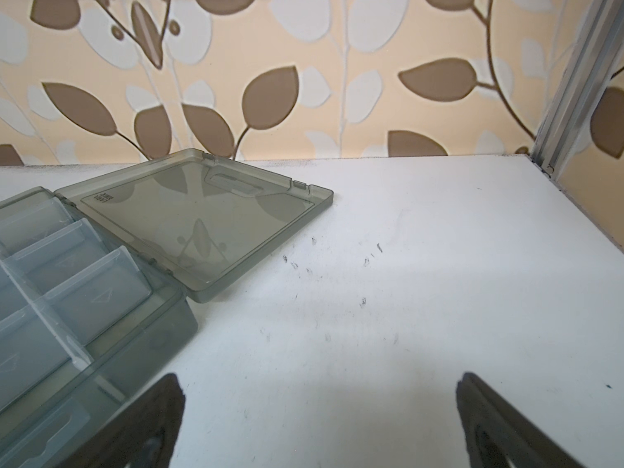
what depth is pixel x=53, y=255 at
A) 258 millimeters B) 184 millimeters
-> A) 258 millimeters
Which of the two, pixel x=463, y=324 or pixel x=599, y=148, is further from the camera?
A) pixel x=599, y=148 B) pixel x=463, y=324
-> A) pixel x=599, y=148
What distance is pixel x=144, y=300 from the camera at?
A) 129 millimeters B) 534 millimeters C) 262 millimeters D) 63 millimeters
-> C) 262 millimeters
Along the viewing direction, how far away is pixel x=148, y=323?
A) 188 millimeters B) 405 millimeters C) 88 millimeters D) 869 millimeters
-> A) 188 millimeters
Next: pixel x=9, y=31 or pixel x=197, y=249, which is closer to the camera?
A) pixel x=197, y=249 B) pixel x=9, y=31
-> A) pixel x=197, y=249
